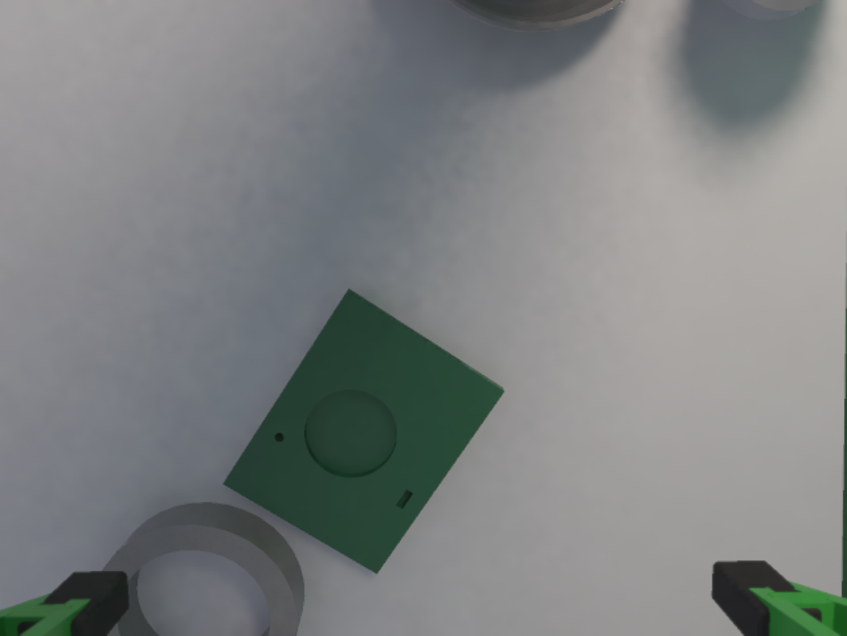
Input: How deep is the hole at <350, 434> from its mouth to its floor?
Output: 0.2 inches
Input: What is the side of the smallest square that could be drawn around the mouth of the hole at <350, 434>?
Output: 1.8 inches
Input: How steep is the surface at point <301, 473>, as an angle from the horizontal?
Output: 0°
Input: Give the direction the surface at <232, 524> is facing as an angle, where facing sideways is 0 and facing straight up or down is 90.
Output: 0°
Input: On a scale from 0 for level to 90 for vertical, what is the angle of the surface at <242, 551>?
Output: 0°
